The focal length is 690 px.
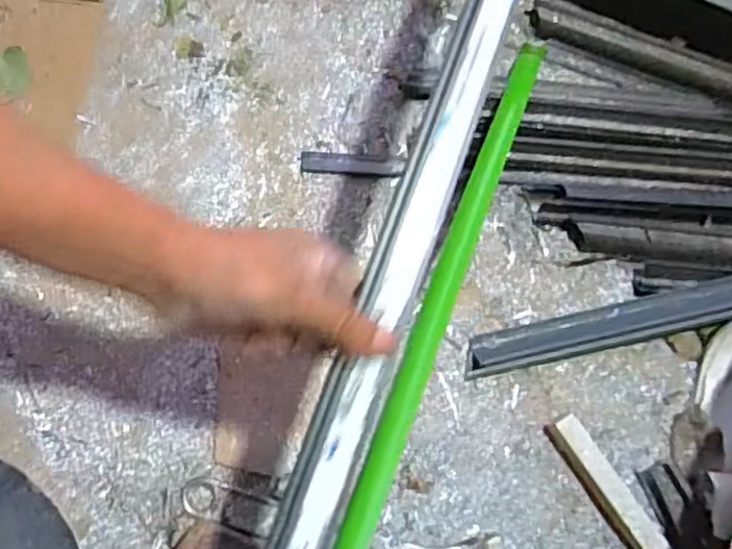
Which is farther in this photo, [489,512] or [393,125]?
[393,125]

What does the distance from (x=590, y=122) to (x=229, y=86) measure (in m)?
0.345

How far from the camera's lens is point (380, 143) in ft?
2.146

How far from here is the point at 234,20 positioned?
2.186 feet

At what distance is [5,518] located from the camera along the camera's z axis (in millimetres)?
476

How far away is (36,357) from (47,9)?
1.151 ft

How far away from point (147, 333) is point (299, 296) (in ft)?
0.834

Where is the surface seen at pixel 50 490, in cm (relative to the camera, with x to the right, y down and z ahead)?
(-24.7, 16.8, 52.3)

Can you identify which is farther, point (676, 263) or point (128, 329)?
point (676, 263)

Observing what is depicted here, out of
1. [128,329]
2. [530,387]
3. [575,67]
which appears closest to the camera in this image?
[128,329]

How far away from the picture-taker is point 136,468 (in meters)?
0.544

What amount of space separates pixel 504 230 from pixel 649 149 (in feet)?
0.526

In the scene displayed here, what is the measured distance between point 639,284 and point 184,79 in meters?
0.459

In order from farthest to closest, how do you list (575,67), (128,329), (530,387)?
(575,67) > (530,387) > (128,329)

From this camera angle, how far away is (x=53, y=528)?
489 mm

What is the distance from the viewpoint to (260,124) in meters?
0.641

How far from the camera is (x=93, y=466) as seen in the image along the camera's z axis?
1.764 feet

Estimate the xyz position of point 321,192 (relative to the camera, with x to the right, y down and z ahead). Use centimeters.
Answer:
(-4.3, -7.7, 63.4)

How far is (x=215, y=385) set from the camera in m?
0.572

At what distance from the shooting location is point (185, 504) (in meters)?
0.541

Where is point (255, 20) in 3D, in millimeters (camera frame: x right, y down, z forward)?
(-112, -258, 669)

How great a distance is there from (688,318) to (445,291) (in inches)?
10.27

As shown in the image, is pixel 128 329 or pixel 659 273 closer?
pixel 128 329
